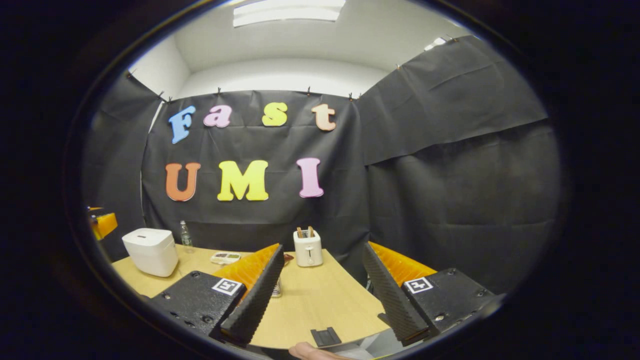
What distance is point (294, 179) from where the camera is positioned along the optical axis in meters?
1.09

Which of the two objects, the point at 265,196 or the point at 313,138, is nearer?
the point at 265,196

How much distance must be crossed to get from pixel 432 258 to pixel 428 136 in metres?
0.72

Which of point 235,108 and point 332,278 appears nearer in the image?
point 332,278

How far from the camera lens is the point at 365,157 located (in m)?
1.21

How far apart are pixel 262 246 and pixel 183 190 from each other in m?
0.73

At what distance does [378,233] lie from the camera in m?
1.06

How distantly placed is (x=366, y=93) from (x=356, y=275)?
5.755ft

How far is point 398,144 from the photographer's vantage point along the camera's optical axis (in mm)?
887

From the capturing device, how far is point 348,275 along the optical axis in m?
0.56

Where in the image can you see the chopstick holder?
(276,288)

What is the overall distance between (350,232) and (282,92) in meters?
1.40

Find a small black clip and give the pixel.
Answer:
(325, 336)

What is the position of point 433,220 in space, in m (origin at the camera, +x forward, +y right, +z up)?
(0.640, 0.559, -0.210)

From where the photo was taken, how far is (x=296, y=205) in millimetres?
1054

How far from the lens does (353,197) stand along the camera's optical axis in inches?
46.02

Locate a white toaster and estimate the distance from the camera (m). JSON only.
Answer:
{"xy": [308, 247], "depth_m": 0.667}

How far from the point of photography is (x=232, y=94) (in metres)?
1.01

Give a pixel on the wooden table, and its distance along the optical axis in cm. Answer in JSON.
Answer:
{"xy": [325, 294], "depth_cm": 42.6}

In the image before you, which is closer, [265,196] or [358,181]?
[265,196]

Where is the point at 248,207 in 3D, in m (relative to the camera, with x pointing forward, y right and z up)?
(0.979, -0.474, -0.181)
